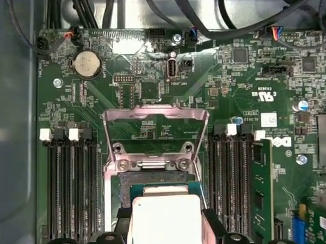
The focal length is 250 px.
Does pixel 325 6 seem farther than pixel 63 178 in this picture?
Yes

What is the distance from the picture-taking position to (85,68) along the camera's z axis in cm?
18.7

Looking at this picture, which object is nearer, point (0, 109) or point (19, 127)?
point (0, 109)

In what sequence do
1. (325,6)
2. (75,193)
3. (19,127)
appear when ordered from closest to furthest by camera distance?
(19,127) → (75,193) → (325,6)

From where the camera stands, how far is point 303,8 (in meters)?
0.204

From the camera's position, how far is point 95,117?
0.193 meters

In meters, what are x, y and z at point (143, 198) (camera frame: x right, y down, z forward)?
(-0.012, 0.046, 0.152)

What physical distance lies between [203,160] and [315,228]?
0.300ft

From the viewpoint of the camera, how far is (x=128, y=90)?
19.5cm

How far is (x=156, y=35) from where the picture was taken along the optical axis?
7.64 inches

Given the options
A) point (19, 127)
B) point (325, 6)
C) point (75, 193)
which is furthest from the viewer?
point (325, 6)

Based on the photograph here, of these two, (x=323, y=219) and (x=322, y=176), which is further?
(x=322, y=176)

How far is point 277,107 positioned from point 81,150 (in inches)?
6.29

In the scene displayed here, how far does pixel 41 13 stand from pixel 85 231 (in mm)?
179

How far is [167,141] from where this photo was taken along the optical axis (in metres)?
0.197

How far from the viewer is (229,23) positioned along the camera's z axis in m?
0.208

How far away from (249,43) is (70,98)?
0.497 feet

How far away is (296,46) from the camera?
192 millimetres

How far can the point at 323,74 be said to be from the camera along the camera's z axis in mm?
209

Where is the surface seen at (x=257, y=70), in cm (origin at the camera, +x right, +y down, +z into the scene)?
(7.7, -4.2, 20.4)

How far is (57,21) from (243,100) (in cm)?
17.0

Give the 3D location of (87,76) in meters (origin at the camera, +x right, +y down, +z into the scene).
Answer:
(-0.058, -0.035, 0.186)

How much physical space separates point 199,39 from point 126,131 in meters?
0.095
